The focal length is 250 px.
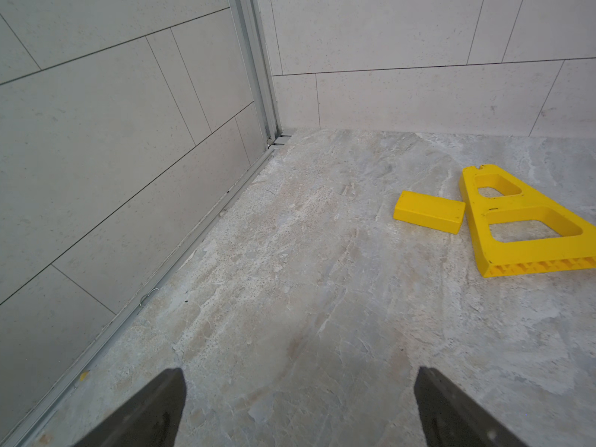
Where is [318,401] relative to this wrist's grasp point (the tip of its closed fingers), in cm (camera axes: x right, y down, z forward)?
(1.2, 5.3, 6.3)

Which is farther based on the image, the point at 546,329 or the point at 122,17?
the point at 122,17

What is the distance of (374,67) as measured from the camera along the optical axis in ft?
1.235

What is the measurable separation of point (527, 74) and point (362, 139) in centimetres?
20.2

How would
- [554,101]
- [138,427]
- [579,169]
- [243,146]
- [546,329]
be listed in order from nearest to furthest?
[138,427], [546,329], [579,169], [554,101], [243,146]

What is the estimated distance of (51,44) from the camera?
0.220m

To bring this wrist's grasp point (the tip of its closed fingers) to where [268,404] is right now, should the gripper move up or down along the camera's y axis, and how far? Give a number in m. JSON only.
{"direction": "down", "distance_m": 0.057}

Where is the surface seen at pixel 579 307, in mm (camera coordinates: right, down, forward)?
(196, 54, 169)

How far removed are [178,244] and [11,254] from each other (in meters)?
0.165

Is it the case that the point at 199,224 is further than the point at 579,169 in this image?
Yes

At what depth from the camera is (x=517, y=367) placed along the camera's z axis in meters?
0.151

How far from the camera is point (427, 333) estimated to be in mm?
173

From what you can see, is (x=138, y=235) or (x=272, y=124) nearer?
(x=138, y=235)

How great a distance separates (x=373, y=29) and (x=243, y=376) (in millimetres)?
417

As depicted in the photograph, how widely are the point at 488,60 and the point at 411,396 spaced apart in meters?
0.373

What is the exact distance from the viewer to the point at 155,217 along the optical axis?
326 mm

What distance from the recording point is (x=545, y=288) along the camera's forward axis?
0.596 feet

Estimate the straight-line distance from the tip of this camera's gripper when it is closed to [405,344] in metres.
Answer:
0.110

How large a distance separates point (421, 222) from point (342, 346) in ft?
0.451

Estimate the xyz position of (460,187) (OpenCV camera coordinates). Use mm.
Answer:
(172, -35, 262)

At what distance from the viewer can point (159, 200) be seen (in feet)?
1.077

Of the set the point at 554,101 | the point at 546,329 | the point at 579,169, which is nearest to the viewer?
the point at 546,329

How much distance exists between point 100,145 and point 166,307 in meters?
0.170

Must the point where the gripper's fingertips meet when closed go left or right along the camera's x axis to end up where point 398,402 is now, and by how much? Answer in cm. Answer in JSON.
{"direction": "right", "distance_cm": 6.0}

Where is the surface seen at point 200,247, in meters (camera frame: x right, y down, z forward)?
(-0.108, 0.025, 0.278)

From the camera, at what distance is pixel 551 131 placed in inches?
12.79

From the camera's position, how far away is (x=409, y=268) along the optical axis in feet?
0.699
